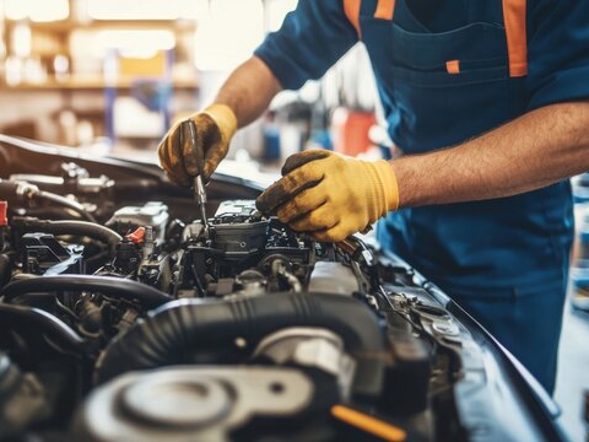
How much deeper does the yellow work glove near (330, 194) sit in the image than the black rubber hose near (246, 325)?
0.27m.
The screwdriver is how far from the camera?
1.38m.
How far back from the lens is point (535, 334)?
1.42m.
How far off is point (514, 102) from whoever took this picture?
1.36m.
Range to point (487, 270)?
1.41m.
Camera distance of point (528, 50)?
1.31m.
